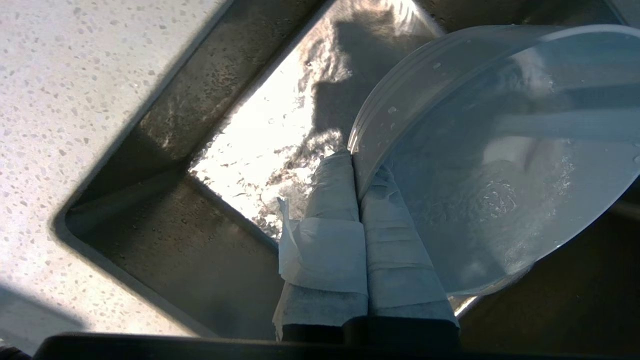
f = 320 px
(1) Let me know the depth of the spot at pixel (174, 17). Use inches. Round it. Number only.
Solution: 8
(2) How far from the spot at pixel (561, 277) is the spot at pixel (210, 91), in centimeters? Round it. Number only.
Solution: 50
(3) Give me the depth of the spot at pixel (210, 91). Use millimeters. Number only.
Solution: 311
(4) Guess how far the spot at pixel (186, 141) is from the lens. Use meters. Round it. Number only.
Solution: 0.37
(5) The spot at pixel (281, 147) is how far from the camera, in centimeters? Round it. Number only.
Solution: 44
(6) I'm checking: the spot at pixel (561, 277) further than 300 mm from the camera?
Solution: Yes.
